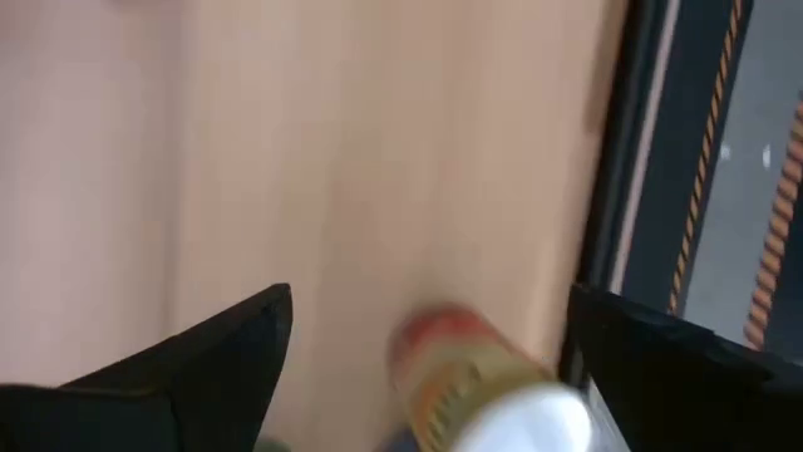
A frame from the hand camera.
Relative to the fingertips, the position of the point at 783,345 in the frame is lower.
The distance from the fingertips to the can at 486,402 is 0.06 meters.
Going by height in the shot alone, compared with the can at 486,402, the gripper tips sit higher.
